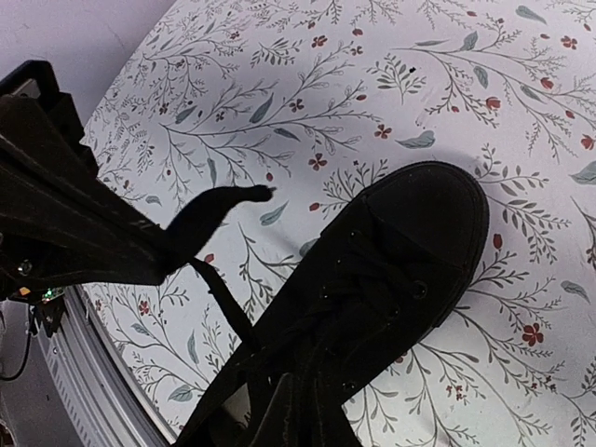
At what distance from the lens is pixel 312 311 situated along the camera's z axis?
15.4 cm

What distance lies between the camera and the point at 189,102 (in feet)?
1.097

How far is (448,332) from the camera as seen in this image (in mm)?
169

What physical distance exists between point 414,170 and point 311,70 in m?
0.161

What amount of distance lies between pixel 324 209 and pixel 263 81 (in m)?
0.155

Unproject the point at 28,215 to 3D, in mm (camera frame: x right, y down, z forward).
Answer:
(-74, -2, 65)

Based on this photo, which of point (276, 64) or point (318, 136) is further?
point (276, 64)

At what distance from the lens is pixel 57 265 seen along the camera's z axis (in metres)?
0.090

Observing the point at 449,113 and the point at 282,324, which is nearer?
the point at 282,324

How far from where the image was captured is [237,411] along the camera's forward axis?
0.545ft

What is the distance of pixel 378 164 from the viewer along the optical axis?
0.716 ft

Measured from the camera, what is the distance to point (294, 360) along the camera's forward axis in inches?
5.81

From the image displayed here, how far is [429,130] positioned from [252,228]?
15.3cm

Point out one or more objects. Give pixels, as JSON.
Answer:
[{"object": "thin black lace", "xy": [225, 308]}]

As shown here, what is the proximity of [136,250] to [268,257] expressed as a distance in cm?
15.9

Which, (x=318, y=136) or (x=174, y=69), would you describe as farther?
(x=174, y=69)

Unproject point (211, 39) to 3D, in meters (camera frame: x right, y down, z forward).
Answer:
(-0.115, -0.239, 0.360)

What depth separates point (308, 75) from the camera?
10.58 inches
